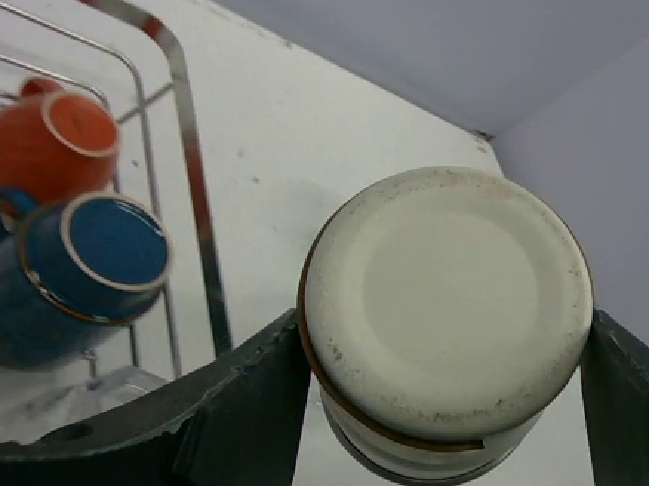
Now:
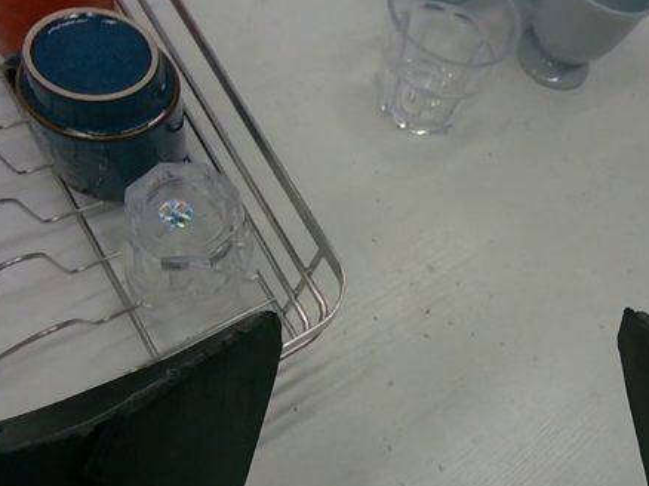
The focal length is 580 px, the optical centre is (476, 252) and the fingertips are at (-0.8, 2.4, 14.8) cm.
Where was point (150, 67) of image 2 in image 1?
[159, 276]
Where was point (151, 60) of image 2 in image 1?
[163, 271]
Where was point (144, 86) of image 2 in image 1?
[145, 289]
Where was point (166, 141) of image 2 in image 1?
[101, 334]
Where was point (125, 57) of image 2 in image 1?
[145, 258]
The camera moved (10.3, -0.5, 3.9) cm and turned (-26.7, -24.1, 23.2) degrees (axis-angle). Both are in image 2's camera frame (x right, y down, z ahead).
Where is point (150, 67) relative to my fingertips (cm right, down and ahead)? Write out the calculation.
Same point in image 1: (159, 276)
Lens distortion: small
Corrected for the turn = (159, 276) rotated by (26.7, 24.1, -23.2) degrees = (398, 80)
Parallax in x = 398 - 150 = 248 px
Pixels from centre = 398 - 476 = -78 px
Depth = (focal length * move right - pixels from centre * move ahead) / parallax = (580 * 10.3 - (-78) * 3.9) / 248 = (5974 - (-304.2)) / 248 = 6278.2 / 248 = 25.3 cm
Right of the camera ~ -14.4 cm
Down from the camera ~ -8.2 cm
Offset = (right, down, depth) - fingertips = (-14.4, -8.2, 25.3) - (-0.8, 2.4, 14.8) = (-13.6, -10.6, 10.5) cm
Between the fingers? no
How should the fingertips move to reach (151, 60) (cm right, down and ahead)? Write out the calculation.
Same point in image 1: (163, 271)
Lens distortion: small
Corrected for the turn = (163, 271) rotated by (26.7, 24.1, -23.2) degrees = (398, 74)
Parallax in x = 398 - 151 = 247 px
Pixels from centre = 398 - 476 = -78 px
Depth = (focal length * move right - pixels from centre * move ahead) / parallax = (580 * 10.3 - (-78) * 3.9) / 247 = (5974 - (-304.2)) / 247 = 6278.2 / 247 = 25.4 cm
Right of the camera ~ -14.4 cm
Down from the camera ~ -8.5 cm
Offset = (right, down, depth) - fingertips = (-14.4, -8.5, 25.4) - (-0.8, 2.4, 14.8) = (-13.6, -10.9, 10.6) cm
Between the fingers? no
